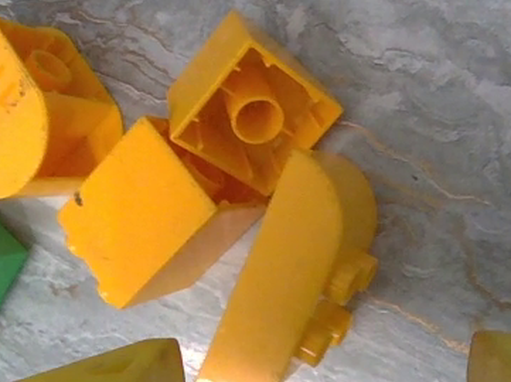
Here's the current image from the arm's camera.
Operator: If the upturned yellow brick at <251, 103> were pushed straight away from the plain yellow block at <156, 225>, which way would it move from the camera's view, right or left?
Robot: right
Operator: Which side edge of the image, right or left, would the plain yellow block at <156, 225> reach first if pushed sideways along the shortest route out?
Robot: left
